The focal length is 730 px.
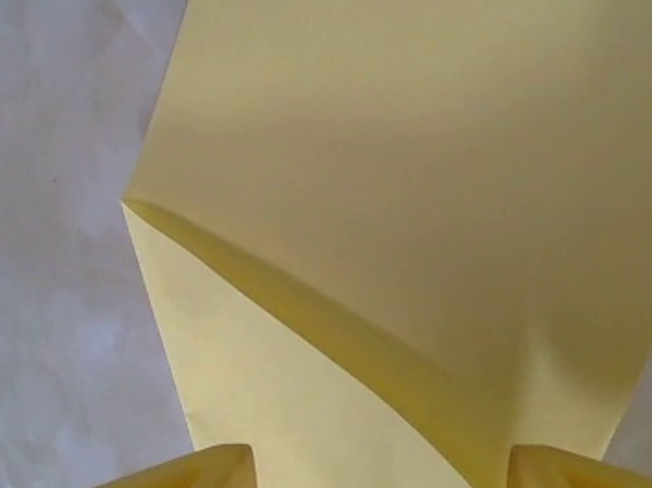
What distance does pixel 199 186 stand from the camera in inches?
5.36

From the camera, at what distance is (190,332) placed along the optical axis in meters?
0.138

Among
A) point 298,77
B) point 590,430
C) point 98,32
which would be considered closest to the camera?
point 590,430

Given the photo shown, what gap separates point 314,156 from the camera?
0.399 feet

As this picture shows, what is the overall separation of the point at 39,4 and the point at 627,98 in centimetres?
12.6

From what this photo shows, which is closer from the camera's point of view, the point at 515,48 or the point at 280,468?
the point at 515,48

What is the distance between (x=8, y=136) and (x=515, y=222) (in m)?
0.119

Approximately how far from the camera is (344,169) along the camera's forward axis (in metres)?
0.119

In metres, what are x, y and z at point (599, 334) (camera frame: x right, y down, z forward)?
(0.038, 0.013, 0.097)

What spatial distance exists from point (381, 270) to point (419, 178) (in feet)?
0.053

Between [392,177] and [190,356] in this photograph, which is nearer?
[392,177]

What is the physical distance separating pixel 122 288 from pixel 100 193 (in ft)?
0.066

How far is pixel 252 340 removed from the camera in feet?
0.420

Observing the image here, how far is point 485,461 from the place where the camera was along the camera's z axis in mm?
105

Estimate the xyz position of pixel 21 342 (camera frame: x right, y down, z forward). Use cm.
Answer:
(-6.8, 2.2, 16.7)

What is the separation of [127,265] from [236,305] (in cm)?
3.0

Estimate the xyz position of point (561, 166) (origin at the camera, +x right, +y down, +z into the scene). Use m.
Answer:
(0.033, -0.011, 0.099)

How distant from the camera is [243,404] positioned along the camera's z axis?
0.129 meters

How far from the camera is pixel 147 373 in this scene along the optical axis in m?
0.146

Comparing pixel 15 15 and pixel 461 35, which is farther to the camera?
pixel 15 15

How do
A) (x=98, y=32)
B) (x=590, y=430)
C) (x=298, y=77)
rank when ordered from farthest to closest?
(x=98, y=32), (x=298, y=77), (x=590, y=430)

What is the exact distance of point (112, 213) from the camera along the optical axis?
0.489ft

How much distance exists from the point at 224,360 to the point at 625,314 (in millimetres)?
70
